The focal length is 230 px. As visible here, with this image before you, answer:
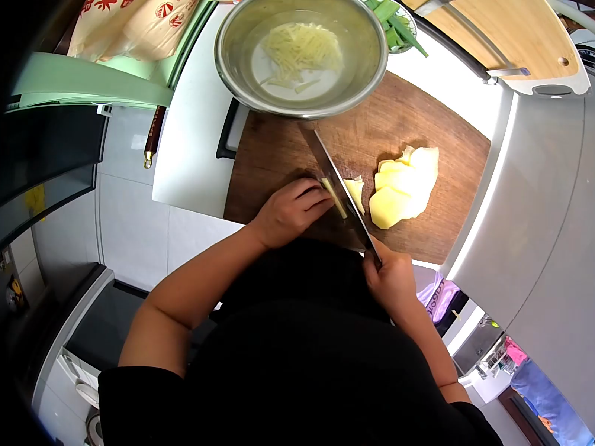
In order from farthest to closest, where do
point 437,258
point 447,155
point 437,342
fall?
point 437,258 → point 447,155 → point 437,342

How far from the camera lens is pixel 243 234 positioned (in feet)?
1.039

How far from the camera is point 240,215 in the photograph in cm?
33.8

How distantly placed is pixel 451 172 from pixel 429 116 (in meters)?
0.113

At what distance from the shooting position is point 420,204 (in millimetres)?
318

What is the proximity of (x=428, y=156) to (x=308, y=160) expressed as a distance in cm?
18.0

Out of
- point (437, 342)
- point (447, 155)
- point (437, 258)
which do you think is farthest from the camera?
point (437, 258)

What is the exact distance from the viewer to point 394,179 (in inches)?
11.86

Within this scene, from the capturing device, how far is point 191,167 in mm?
319

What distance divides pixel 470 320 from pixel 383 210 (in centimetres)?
163.4

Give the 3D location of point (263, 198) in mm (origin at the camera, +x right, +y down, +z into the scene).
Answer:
(-50, -35, 329)

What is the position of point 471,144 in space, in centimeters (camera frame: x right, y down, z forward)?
(32.2, -15.6, 32.4)

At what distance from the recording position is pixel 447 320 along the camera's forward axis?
701 millimetres

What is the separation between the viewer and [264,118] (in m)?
0.289

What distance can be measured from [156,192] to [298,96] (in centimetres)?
27.8

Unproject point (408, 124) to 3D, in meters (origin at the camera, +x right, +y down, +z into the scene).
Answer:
(0.169, -0.159, 0.305)

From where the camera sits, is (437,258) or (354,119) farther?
(437,258)

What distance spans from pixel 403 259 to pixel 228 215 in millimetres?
255

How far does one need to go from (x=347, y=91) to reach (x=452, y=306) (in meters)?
0.829

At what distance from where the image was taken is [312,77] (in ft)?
0.880

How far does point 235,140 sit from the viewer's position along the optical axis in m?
0.326

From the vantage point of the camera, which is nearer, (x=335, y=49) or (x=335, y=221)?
(x=335, y=49)

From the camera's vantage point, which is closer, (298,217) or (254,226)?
(298,217)
